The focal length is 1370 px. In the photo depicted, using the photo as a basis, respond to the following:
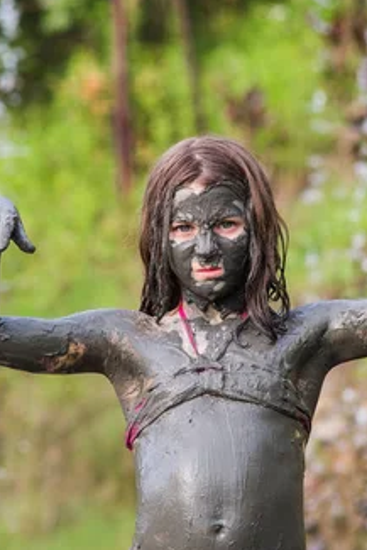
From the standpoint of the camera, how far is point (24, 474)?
766 centimetres

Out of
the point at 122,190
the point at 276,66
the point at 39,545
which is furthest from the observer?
the point at 276,66

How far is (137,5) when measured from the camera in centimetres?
1333

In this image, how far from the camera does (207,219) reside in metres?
2.48

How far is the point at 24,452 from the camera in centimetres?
776

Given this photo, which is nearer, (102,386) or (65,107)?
(102,386)

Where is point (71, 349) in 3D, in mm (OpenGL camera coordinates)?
(-206, -137, -2549)

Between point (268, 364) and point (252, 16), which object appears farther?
point (252, 16)

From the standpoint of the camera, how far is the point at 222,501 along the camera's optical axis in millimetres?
2386

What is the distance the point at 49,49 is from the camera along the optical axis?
1369 cm

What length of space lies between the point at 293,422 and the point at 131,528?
477cm

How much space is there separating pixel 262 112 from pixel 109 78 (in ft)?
8.76

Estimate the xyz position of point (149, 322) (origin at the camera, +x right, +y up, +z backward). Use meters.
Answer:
(-0.06, -0.09, -2.60)

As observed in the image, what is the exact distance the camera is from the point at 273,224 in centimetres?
256

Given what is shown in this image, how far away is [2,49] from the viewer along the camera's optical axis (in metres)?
13.3

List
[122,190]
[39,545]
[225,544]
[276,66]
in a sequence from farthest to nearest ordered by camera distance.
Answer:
[276,66] > [122,190] > [39,545] > [225,544]

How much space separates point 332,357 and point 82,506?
501 cm

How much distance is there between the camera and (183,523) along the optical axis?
94.2 inches

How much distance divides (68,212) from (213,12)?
13.8 ft

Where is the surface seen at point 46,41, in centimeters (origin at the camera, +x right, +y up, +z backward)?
(-139, 237, -1379)

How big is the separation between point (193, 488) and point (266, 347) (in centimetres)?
30

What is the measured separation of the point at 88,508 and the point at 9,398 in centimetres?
106

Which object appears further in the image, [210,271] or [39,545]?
[39,545]
